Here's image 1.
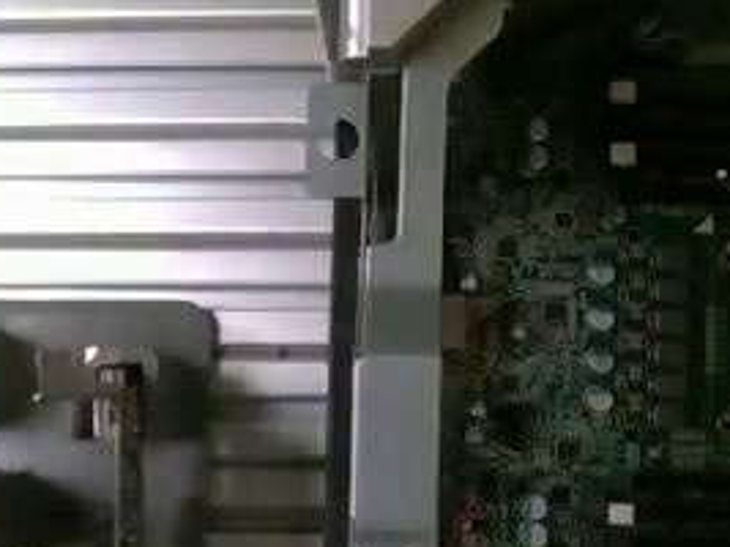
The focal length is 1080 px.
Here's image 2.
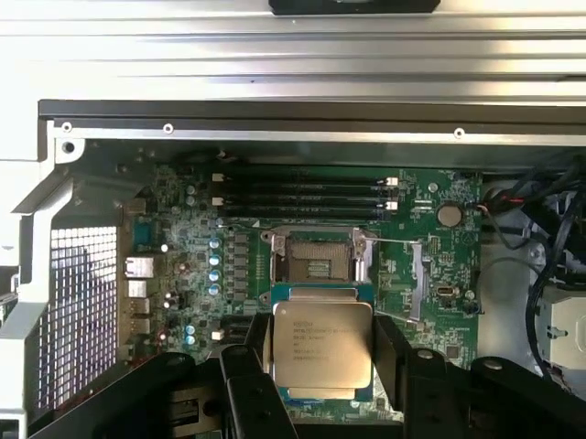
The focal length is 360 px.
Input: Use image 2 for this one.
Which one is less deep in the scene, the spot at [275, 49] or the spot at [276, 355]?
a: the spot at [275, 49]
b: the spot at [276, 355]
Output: b
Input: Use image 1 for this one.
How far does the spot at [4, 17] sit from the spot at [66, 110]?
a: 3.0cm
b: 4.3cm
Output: b
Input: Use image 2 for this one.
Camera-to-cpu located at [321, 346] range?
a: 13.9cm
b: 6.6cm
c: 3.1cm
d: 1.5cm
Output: a
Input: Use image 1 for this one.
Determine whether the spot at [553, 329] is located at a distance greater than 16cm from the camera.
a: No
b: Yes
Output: b
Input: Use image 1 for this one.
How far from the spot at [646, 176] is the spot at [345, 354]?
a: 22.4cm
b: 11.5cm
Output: b
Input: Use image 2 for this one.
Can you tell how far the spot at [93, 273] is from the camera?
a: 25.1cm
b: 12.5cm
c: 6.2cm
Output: a
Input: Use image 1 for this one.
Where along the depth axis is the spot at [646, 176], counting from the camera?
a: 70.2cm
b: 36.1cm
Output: b
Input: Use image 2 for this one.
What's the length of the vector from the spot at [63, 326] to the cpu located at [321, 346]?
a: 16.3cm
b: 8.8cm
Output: a
